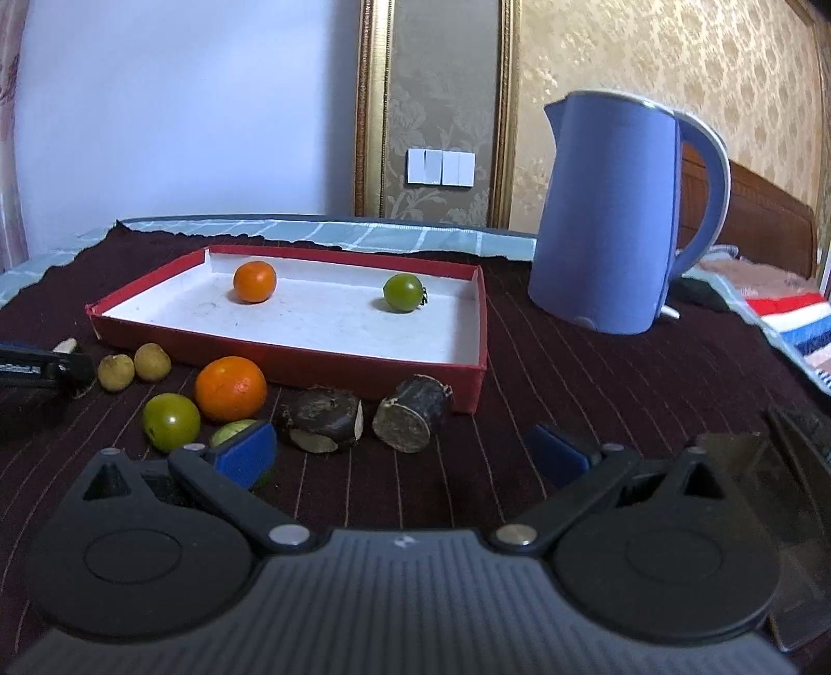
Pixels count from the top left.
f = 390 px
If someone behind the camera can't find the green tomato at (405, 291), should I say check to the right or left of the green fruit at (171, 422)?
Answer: right
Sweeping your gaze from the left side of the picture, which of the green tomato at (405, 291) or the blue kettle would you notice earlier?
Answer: the green tomato
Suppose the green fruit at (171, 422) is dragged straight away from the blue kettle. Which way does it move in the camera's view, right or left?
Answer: left
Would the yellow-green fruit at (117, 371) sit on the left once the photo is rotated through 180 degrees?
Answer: no
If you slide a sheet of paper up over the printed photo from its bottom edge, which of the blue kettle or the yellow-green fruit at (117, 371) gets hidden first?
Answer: the yellow-green fruit
